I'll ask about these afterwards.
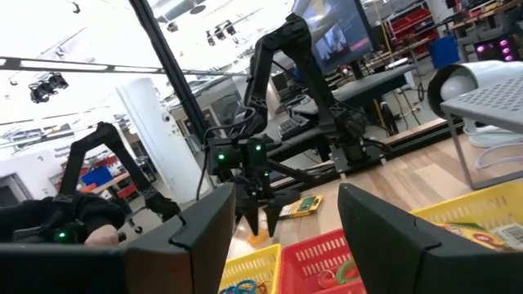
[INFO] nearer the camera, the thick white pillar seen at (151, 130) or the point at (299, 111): point at (299, 111)
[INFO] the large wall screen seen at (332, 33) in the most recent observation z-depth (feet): 4
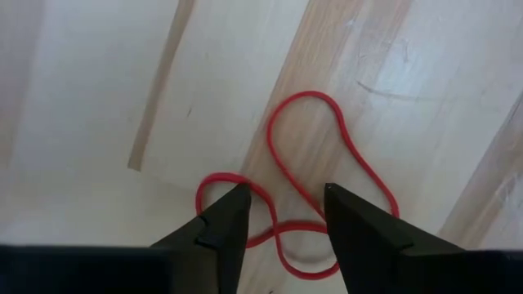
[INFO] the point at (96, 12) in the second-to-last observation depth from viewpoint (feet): 11
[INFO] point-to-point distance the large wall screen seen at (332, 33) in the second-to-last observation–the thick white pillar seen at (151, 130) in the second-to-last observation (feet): 11
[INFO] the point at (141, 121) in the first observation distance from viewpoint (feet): 13
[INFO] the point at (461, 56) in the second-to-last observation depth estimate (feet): 15
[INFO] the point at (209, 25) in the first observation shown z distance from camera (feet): 14
